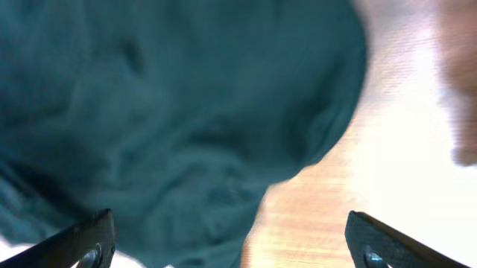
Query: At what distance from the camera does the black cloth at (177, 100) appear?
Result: 22.2 centimetres
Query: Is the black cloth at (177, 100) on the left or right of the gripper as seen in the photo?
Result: left
